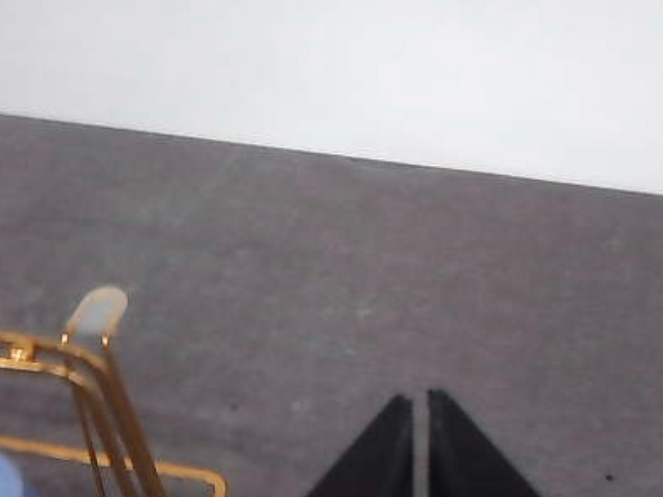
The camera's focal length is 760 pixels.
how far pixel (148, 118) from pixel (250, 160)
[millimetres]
I get 120 mm.

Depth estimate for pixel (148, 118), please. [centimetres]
Its depth is about 73.8 cm.

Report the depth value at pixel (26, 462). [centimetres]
I'd say 45.5 cm.

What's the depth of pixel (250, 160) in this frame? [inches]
Somewhere near 27.0 in.

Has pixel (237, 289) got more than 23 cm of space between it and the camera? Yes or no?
yes

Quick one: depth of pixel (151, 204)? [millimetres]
That's 644 mm.

